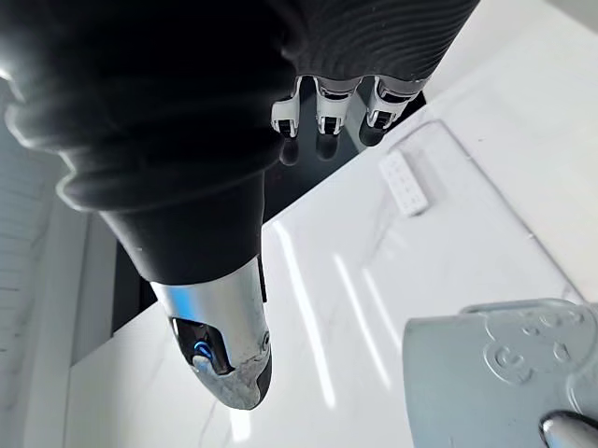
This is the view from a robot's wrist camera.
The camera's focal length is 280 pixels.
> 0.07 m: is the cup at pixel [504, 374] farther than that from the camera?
Yes.
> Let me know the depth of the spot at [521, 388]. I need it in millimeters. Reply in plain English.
Along the camera's viewing axis, the spot at [521, 388] is 100 mm out.
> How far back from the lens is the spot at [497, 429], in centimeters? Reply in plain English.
Along the camera's viewing axis, the spot at [497, 429] is 10.0 cm out.
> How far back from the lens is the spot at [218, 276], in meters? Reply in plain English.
Looking through the camera, the spot at [218, 276] is about 0.068 m away.
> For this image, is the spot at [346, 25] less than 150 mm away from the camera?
Yes.
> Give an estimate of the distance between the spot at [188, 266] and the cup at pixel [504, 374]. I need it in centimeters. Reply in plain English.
Straight-line distance, the spot at [188, 266] to the cup at pixel [504, 374]: 11.7 cm.
